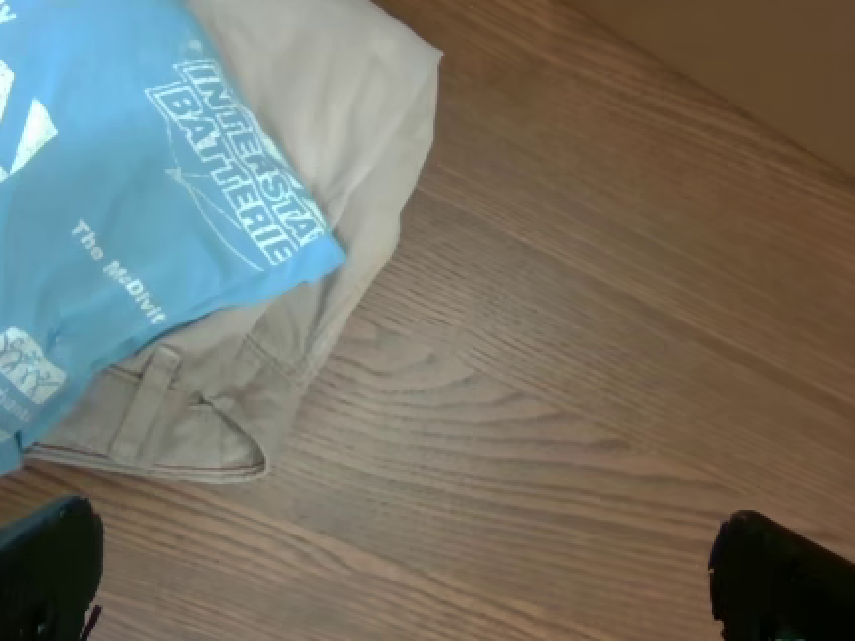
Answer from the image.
(1) Is it a move to the right to line the TCP up with the beige garment seen at 181,415? Write 1 for yes and 0 for no.
Solution: 0
(2) I need the approach-axis distance from the fingertips to the beige garment seen at 181,415. Measure in centimeters.
Solution: 17.6 cm
(3) my fingertips and the blue cloth seen at 40,196: how far apart in centimeters?
Solution: 23.7 cm
